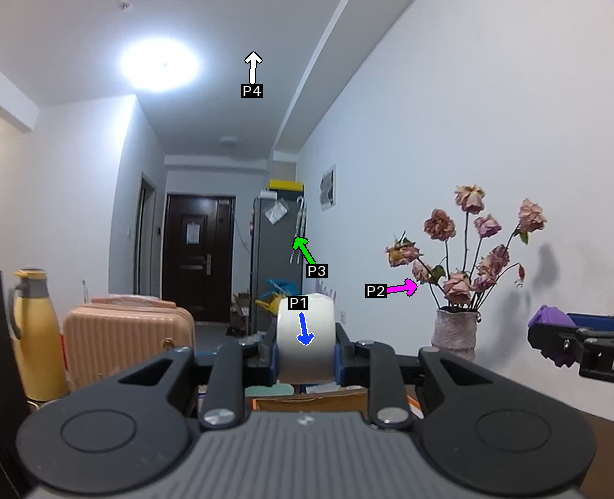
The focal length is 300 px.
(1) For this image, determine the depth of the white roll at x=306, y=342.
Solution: About 11 centimetres.
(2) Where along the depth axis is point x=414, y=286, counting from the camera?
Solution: Estimated at 129 centimetres.
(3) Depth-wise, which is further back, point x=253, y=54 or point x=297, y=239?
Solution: Point x=297, y=239 is the farther one.
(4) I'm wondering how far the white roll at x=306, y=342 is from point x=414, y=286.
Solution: About 129 centimetres apart.
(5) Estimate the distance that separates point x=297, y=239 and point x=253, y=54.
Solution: It's about 196 centimetres.
